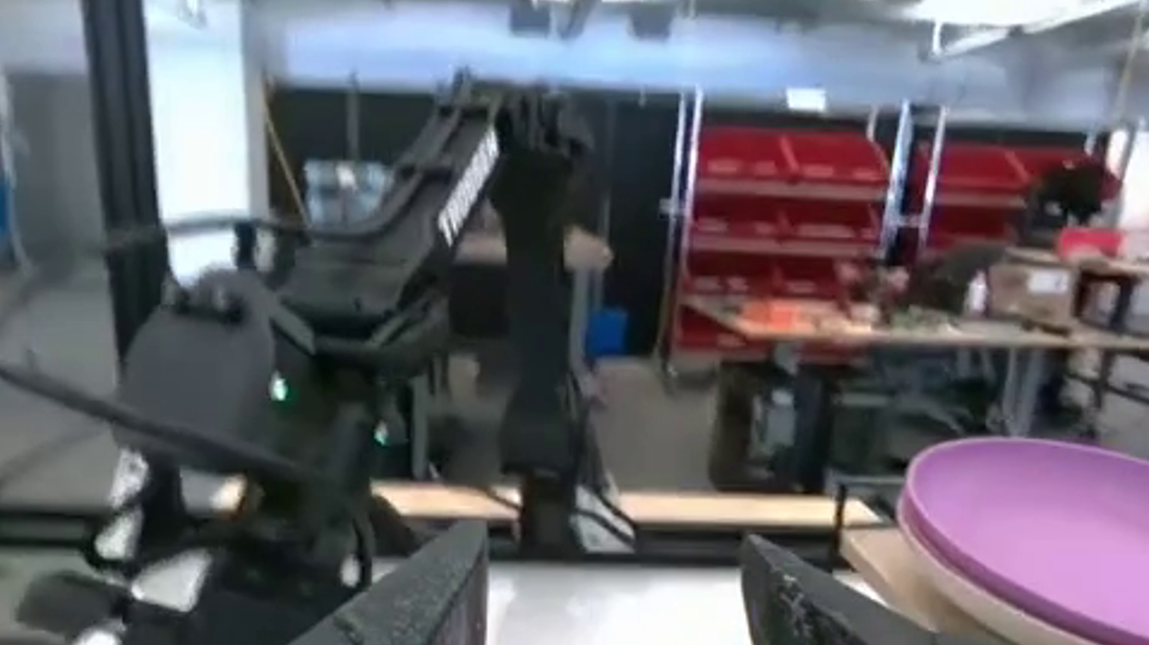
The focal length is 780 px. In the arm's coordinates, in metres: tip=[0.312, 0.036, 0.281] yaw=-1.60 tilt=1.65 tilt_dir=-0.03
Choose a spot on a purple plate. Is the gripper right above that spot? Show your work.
Purple plate: at (1126, 555)
Where the gripper would land: below the picture
Error right in the picture ≈ 0.297 m
Error up in the picture ≈ 0.256 m
Picture right, in the arm's axes = (cos(yaw), sin(yaw)) = (cos(-1.60), sin(-1.60)) = (-0.029, -1.000)
Picture up, in the arm's axes = (-sin(yaw), cos(yaw)) = (1.000, -0.029)
Move = error right × picture right + error up × picture up = 0.297 × (-0.029, -1.000) + 0.256 × (1.000, -0.029) = (0.247, -0.304) m
Target = tip + move = (0.312, 0.036) + (0.247, -0.304) = (0.559, -0.268) m
Distance to move = √(0.247² + (-0.304)²) = 0.392 m
Lined up (within 0.02 m)? 0.392 ≥ 0.02, so no
